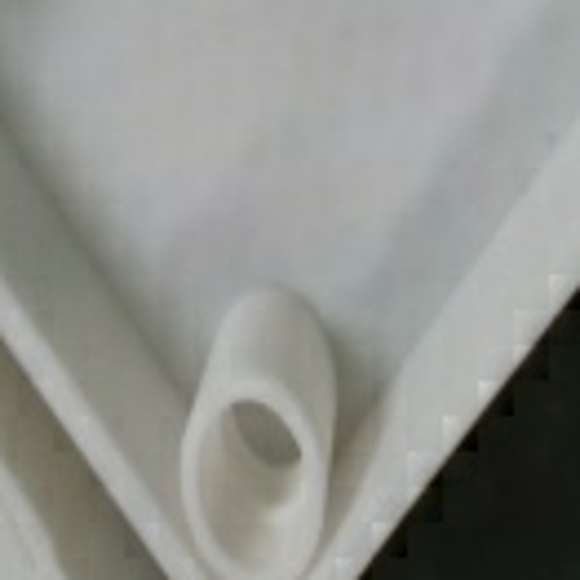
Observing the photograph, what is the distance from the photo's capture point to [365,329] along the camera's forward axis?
172 millimetres

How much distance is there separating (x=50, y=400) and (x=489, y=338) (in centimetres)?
9.6

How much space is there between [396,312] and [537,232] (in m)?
0.04

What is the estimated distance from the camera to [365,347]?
173mm

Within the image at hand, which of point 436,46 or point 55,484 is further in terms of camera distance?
point 55,484

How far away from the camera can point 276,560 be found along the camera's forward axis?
0.16 meters

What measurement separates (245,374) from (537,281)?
62 millimetres

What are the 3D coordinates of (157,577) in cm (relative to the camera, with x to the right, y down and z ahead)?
(-3.5, 4.3, 18.8)

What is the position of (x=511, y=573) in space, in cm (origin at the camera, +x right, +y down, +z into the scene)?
(5.8, 4.2, 18.0)

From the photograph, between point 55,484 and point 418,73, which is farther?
point 55,484

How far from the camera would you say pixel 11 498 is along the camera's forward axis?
171 millimetres

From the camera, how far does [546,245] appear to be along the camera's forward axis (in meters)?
0.14

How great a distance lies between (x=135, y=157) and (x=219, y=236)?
0.02m

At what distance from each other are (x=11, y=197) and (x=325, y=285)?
7.4 cm

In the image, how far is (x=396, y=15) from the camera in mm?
154

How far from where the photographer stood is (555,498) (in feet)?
0.57

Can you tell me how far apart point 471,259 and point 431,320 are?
0.01m

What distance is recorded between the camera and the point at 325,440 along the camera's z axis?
157 millimetres

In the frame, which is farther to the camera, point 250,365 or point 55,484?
point 55,484

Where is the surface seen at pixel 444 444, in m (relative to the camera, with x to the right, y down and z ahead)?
(0.032, 0.018, 0.143)

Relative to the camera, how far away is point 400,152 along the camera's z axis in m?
0.16
